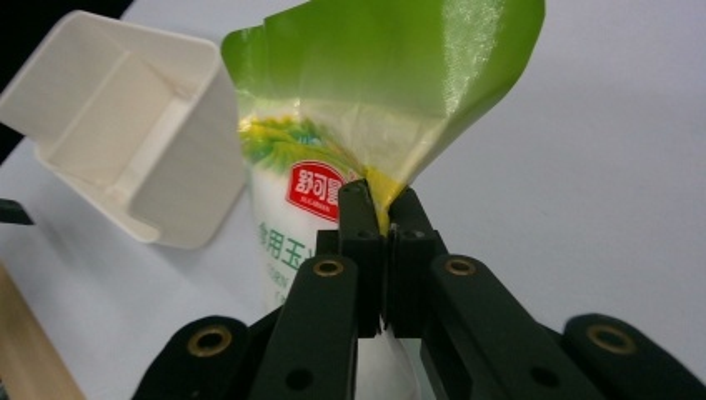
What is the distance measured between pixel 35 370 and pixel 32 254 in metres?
0.131

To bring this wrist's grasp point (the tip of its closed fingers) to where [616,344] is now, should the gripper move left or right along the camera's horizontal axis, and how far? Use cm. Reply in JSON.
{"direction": "right", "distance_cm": 3.2}

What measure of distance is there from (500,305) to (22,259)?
507mm

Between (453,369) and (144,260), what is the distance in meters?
0.323

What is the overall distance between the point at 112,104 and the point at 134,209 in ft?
0.614

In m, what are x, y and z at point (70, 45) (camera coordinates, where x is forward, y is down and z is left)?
(0.354, -0.151, 0.277)

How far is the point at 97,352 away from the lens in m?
0.299

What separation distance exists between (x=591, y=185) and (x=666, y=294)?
0.064 meters

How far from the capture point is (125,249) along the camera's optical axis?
0.333 metres

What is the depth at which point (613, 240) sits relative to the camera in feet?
0.628

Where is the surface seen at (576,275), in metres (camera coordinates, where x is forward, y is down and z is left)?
(0.192, 0.041, -0.120)

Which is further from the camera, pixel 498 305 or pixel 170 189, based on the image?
pixel 170 189

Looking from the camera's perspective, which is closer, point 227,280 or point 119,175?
point 227,280

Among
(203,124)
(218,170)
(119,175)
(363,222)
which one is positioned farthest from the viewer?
(119,175)

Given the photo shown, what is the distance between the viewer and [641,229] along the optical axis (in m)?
0.188

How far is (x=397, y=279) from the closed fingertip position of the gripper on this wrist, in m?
0.035

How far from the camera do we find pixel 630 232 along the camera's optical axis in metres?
0.190

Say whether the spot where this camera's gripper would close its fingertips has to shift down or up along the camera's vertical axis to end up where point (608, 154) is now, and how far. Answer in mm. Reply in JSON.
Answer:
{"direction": "up", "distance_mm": 33}

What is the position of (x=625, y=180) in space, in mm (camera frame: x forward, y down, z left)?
(199, -10, -151)

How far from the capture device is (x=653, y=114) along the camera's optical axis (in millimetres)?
206

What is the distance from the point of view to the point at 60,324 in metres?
0.330

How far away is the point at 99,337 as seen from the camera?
0.305 metres

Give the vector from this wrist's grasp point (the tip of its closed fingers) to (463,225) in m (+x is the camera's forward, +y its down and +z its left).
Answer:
(0.112, 0.010, -0.060)

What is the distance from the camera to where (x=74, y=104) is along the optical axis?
1.209 ft

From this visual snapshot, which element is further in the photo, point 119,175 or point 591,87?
point 119,175

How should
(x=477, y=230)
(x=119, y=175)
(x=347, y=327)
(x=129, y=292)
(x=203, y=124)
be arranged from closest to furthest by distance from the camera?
(x=347, y=327)
(x=477, y=230)
(x=203, y=124)
(x=129, y=292)
(x=119, y=175)

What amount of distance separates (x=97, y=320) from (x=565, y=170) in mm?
382
